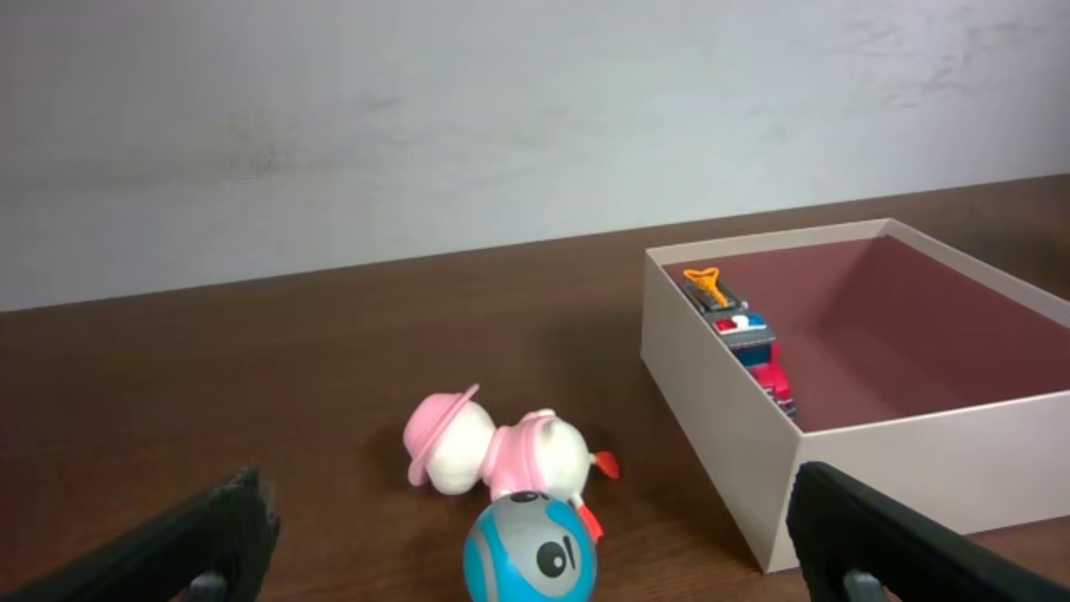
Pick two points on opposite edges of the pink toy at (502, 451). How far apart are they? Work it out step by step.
Physical size ≈ 10.4 cm
Opposite edges: (406, 423), (586, 477)
Size in the image = √((586 − 406)² + (477 − 423)²) = 188 px
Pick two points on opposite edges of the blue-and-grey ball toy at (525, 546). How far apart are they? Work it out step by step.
Physical size ≈ 5.5 cm
Opposite edges: (465, 546), (594, 546)
Size in the image = 594 − 465 = 129 px
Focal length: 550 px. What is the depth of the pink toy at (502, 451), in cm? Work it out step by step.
Distance from the camera = focal length × physical size / size in the image = 550 × 10.4 / 188 = 30.4 cm
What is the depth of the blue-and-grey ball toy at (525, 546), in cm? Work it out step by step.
Distance from the camera = focal length × physical size / size in the image = 550 × 5.5 / 129 = 23.4 cm
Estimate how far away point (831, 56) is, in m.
0.61
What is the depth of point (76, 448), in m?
0.37
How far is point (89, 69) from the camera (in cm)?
48.7
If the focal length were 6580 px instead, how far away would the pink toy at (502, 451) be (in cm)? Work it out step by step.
Distance from the camera = focal length × physical size / size in the image = 6580 × 10.4 / 188 = 364.0 cm
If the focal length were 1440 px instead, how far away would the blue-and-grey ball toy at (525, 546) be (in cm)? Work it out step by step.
Distance from the camera = focal length × physical size / size in the image = 1440 × 5.5 / 129 = 61.4 cm
